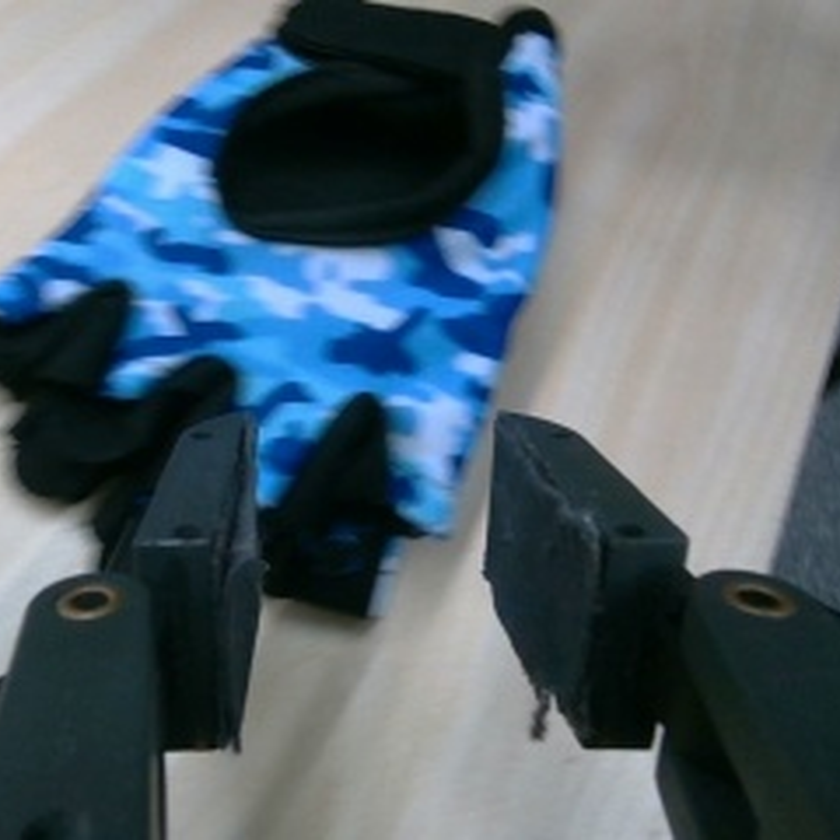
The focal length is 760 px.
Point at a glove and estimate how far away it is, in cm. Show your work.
Location: (344, 299)
Opposite edges: (87, 206), (510, 333)
Span in pixels = √((510 − 87)² + (333 − 206)²) = 442 px
True span ≈ 8.4 cm
Depth = focal length × true span / span in pixels = 760 × 8.4 / 442 = 14.4 cm
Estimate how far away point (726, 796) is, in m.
0.06
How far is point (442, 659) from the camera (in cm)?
13.1
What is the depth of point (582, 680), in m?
0.07
